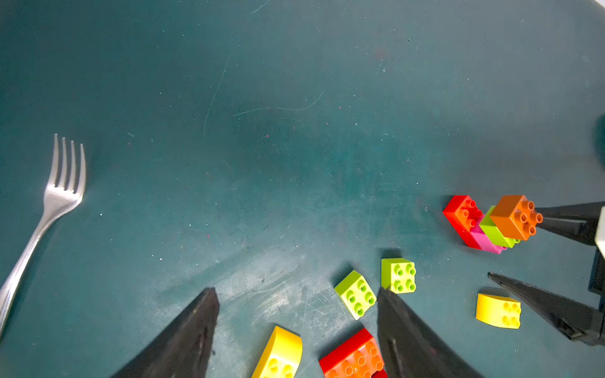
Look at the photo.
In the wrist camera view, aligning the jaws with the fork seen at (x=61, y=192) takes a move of 20.2 cm left and 0.1 cm up.
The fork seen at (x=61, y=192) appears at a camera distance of 18.0 cm.
